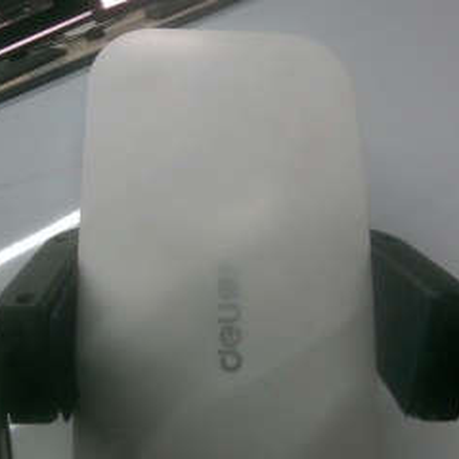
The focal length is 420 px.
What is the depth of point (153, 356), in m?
0.08
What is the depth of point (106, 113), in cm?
9.0
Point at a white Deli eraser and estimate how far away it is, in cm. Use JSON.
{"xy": [226, 339], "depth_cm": 8.2}
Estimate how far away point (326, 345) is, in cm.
8.3
